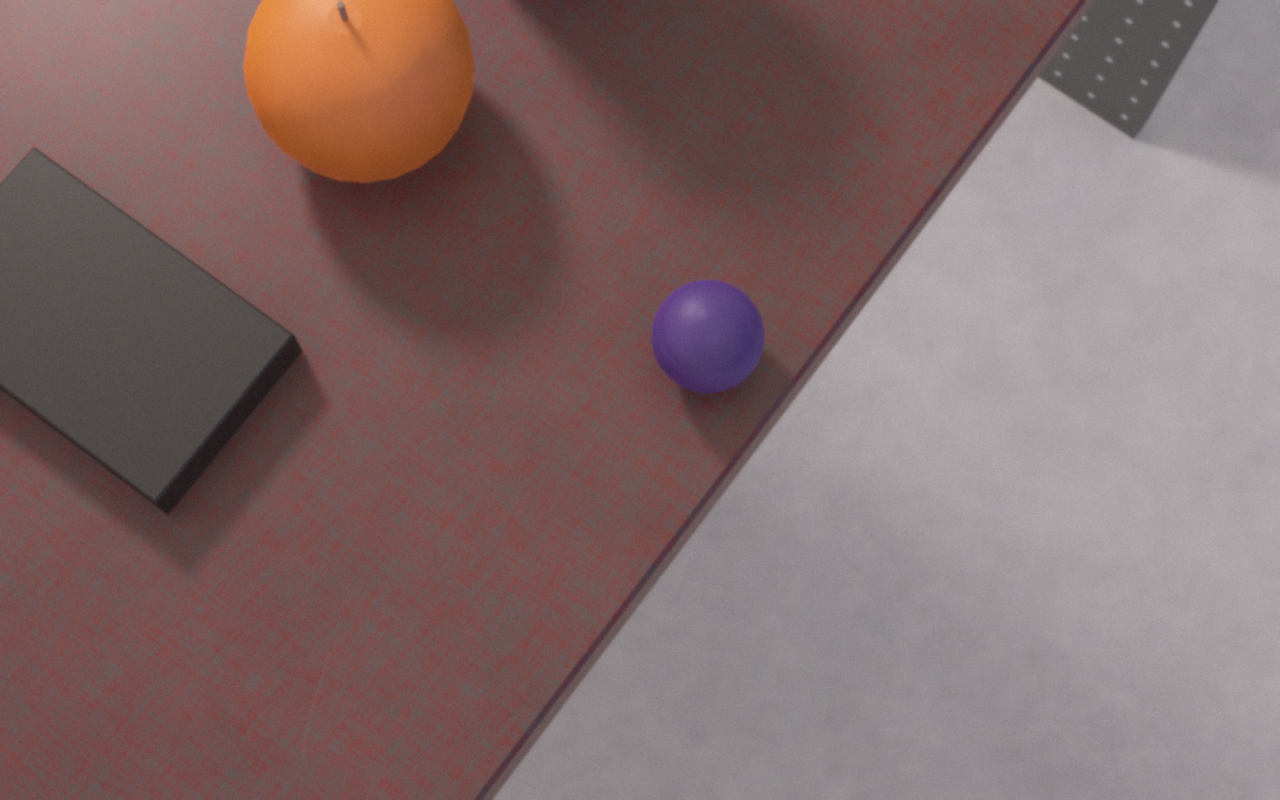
[request] which one closer to camera, the ball at pixel x=707, y=336 or pixel x=633, y=650?
[reply] the ball at pixel x=707, y=336
[request] which one closer to camera, pixel x=547, y=685 or pixel x=791, y=669?
[reply] pixel x=547, y=685
[request] distance from camera to the box at pixel x=124, y=335, in cm?
[reply] 69cm
[request] What depth would a depth sensor at the camera report for pixel x=335, y=50, in cm?
[reply] 66cm
